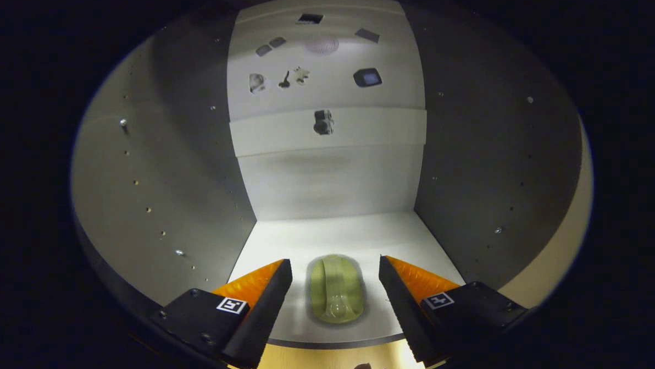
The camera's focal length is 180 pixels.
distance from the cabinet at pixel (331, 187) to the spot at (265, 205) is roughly 5.2 inches
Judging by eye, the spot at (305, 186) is 12.2 inches from the camera.
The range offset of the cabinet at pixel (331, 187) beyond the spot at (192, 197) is 5.3 inches.
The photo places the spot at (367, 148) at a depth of 11.1 inches.
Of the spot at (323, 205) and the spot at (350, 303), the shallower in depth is the spot at (350, 303).
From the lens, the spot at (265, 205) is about 12.9 inches away.
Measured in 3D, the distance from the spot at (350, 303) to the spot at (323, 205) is 8.1 inches.
